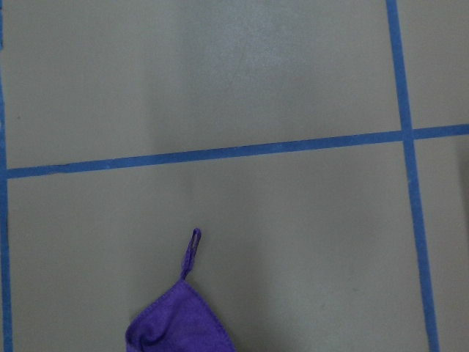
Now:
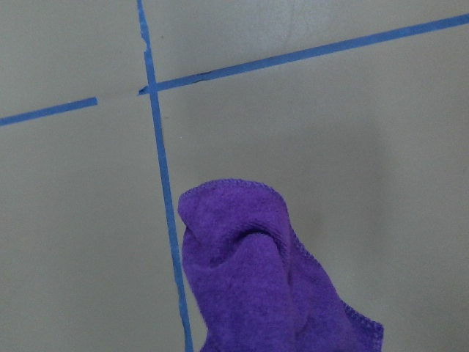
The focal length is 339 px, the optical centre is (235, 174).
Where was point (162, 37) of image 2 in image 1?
[19, 117]
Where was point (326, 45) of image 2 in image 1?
[195, 152]
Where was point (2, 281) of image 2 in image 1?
out of view
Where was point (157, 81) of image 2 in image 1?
[8, 168]
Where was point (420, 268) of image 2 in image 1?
out of view
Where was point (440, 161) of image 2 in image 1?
[300, 293]
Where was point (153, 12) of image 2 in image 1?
[12, 88]
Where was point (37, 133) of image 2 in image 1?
out of view
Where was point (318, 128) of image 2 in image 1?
[178, 242]
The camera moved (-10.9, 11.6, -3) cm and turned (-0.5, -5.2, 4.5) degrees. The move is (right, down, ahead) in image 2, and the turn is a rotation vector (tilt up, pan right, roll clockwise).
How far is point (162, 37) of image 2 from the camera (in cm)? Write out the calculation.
In image 1: (19, 117)
Lens distortion: small
Without the rotation = (19, 117) rotated by (0.5, 5.2, -4.5) degrees = (56, 132)
Shift in x = 56 - 162 = -106 px
Pixels from centre = 56 - 235 = -179 px
Depth = (focal length · move right - pixels from centre · move ahead) / shift = (339 · (-10.9) - (-179) · (-3)) / (-106) = (-3695.1 - 537) / (-106) = -4232.1 / (-106) = 39.9 cm
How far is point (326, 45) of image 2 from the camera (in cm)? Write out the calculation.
In image 1: (195, 152)
Lens distortion: small
Without the rotation = (195, 152) rotated by (0.5, 5.2, -4.5) degrees = (224, 151)
Shift in y = 151 - 45 = 106 px
Pixels from centre = 151 - 174 = -23 px
Depth = (focal length · move down - pixels from centre · move ahead) / shift = (339 · 11.6 - (-23) · (-3)) / 106 = (3932.4 - 69) / 106 = 3863.4 / 106 = 36.4 cm
